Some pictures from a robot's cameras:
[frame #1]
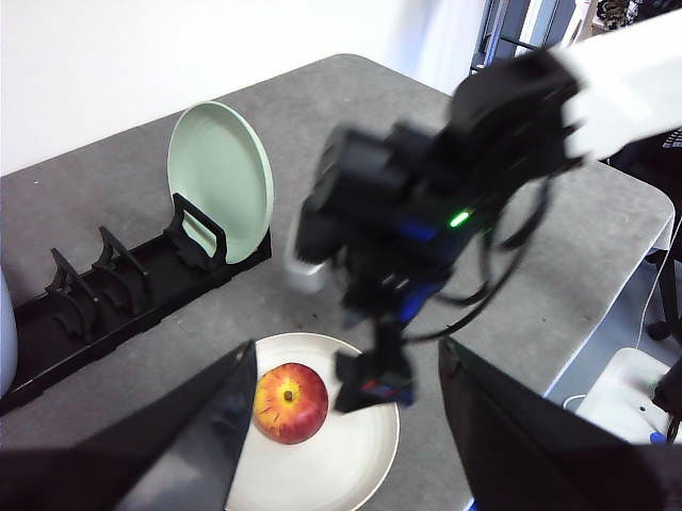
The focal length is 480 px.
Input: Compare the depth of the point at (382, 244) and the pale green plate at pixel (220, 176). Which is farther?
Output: the pale green plate at pixel (220, 176)
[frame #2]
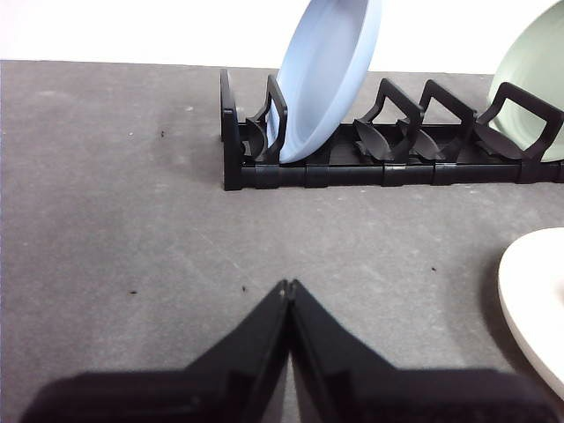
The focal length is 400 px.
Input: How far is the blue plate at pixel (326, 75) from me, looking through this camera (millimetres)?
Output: approx. 399 millimetres
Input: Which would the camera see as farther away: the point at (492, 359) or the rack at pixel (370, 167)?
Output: the rack at pixel (370, 167)
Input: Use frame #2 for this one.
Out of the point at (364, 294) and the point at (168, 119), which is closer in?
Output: the point at (364, 294)
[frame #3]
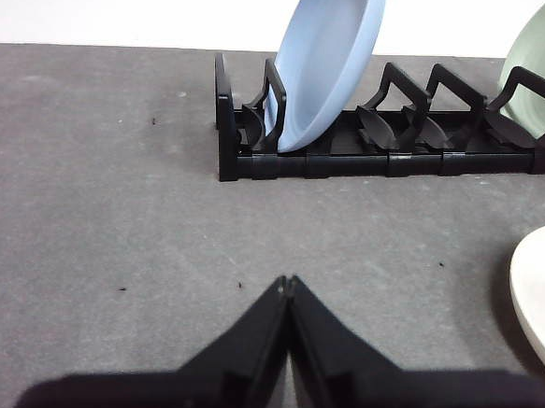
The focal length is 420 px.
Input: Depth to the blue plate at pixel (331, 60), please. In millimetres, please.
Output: approx. 387 millimetres
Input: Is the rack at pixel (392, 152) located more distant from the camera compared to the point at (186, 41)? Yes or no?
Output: no
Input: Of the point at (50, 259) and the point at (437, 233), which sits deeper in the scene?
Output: the point at (437, 233)
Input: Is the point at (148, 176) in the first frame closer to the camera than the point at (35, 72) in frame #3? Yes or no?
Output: no
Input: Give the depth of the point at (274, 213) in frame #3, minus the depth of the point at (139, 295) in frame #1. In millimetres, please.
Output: -225 millimetres
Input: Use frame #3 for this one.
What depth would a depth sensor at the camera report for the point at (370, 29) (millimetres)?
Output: approx. 301 millimetres
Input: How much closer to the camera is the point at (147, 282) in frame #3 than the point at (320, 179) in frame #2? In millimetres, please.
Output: 113 millimetres
